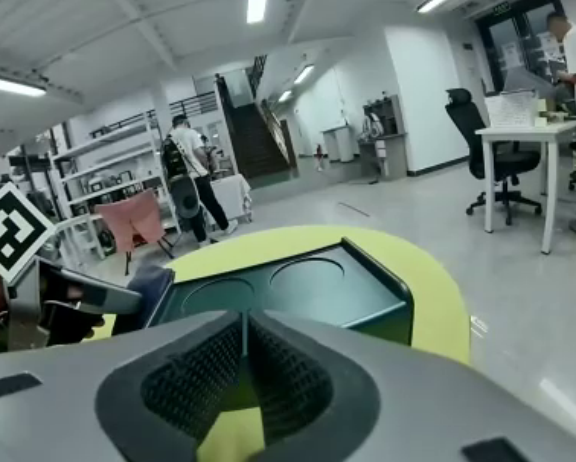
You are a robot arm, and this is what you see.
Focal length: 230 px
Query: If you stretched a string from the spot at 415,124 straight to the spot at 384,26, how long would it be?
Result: Taking depth into account, the spot at 415,124 and the spot at 384,26 are 1.62m apart.
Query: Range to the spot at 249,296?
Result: The camera is separated from the spot at 249,296 by 0.25m.
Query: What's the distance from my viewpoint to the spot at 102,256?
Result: As far as I can tell, the spot at 102,256 is 3.04m from the camera.
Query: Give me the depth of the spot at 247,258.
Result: Looking through the camera, the spot at 247,258 is about 0.52m away.
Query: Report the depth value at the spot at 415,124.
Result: The estimated depth of the spot at 415,124 from the camera is 3.28m.
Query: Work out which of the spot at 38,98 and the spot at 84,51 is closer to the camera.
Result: Out of the spot at 38,98 and the spot at 84,51, closest to the camera is the spot at 84,51.
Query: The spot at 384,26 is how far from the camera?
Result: The z-distance from the camera to the spot at 384,26 is 2.73m.
